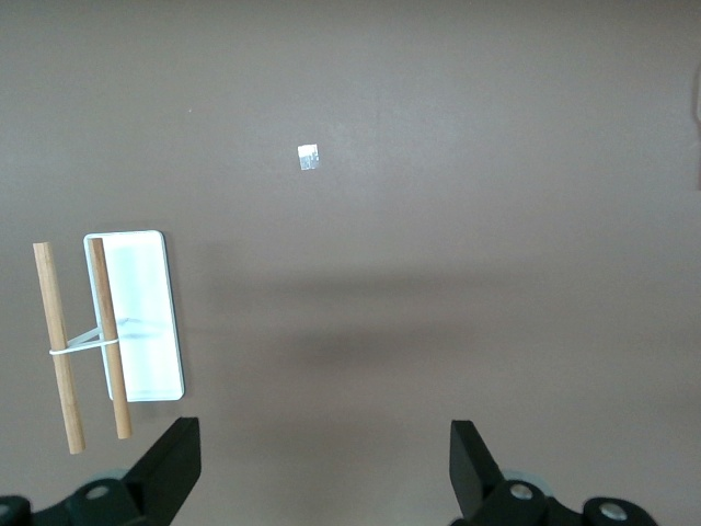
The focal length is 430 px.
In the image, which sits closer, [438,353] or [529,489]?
[529,489]

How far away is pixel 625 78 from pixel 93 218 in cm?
70.7

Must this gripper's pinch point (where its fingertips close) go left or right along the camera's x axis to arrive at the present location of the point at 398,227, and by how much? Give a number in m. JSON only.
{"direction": "right", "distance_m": 0.068}

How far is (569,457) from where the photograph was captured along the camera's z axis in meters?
0.601

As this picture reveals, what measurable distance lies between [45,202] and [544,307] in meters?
0.686

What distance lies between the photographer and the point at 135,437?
61.9 cm

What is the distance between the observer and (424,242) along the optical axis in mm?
558

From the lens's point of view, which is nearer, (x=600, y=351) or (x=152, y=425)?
(x=600, y=351)

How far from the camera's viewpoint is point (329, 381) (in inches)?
23.40

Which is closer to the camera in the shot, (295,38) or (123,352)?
(295,38)

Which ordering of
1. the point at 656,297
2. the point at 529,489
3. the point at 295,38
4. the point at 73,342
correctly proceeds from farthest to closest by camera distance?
the point at 656,297, the point at 295,38, the point at 73,342, the point at 529,489

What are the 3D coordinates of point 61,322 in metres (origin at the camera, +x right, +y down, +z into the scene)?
(-0.316, 0.059, 0.455)

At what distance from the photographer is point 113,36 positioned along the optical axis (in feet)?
1.735

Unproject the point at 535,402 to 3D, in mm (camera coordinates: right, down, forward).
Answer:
(253, 188, 589)

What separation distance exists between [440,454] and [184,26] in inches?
26.18

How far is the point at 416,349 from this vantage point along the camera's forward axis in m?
0.582

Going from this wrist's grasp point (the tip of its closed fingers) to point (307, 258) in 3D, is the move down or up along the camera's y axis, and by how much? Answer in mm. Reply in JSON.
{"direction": "up", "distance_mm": 75}

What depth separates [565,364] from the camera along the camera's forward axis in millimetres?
579

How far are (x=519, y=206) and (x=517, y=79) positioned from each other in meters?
0.156

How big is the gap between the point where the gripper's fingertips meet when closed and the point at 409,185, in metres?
0.426

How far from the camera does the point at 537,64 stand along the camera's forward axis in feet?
1.699

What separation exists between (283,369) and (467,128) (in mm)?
404

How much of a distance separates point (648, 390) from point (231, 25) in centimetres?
73.3

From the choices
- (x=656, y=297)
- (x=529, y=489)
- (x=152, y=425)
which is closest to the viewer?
(x=529, y=489)

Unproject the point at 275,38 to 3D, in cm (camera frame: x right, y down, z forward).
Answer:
(-9.7, -28.4, 52.3)

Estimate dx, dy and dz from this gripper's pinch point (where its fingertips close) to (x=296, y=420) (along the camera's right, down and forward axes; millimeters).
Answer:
(-72, 156, 441)

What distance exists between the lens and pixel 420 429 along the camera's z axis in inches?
23.67
